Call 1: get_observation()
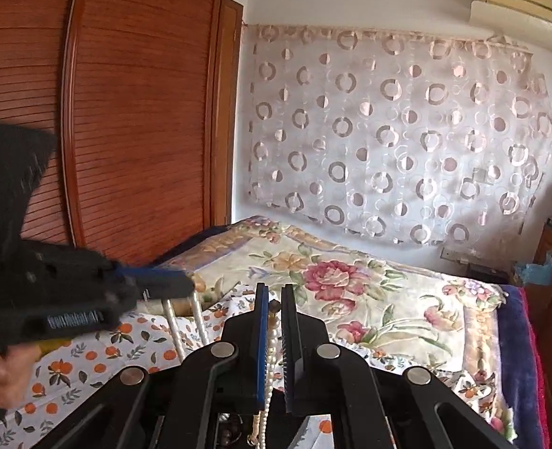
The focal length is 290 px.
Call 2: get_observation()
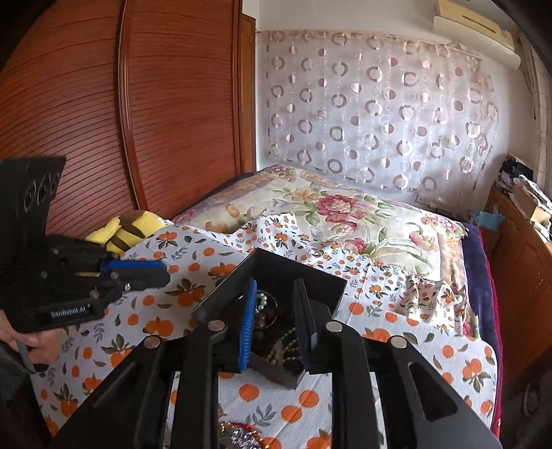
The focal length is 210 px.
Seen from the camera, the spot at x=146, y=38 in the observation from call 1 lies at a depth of 83.4 centimeters.
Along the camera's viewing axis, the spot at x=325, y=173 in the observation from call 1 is 208.4 centimeters out.
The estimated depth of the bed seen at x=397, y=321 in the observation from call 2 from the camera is 23.6 centimeters.
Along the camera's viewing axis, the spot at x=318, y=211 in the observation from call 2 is 103.7 centimeters out.
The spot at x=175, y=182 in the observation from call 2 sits 95.6 centimeters from the camera.
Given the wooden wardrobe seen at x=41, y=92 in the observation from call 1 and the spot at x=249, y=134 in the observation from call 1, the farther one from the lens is the spot at x=249, y=134 in the observation from call 1.
